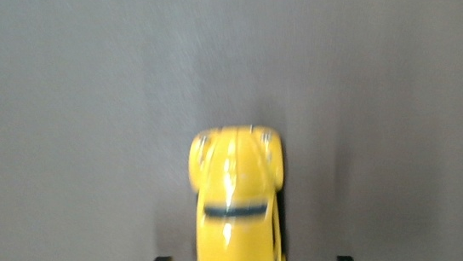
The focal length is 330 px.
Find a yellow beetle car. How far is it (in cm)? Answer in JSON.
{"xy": [235, 161], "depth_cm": 14.5}
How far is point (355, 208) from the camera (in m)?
0.177
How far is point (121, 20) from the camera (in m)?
0.168
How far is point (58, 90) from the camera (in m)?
0.169
